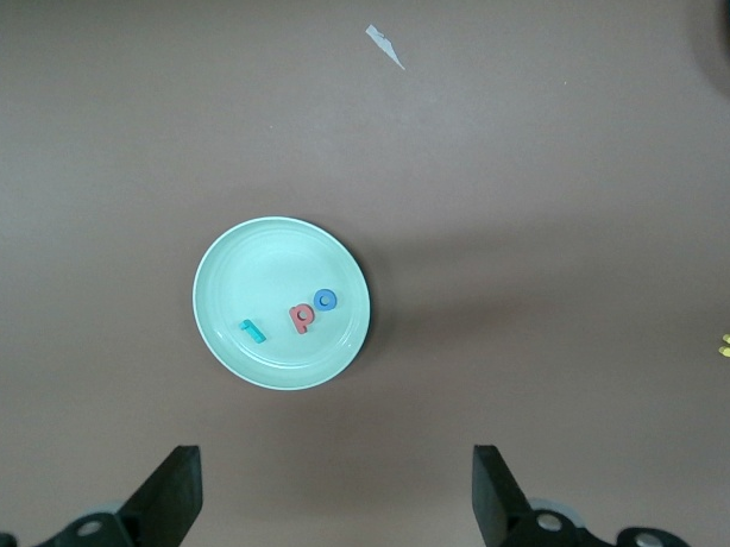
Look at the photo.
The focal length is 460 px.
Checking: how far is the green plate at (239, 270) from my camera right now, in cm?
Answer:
approximately 52.3 cm
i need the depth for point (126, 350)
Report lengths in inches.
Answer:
approximately 22.2 in
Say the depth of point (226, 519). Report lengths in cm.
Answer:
approximately 60.4 cm
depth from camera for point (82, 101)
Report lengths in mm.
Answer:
approximately 503 mm
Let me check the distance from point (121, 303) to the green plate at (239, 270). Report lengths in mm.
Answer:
approximately 157 mm
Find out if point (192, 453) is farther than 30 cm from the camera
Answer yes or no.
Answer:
no
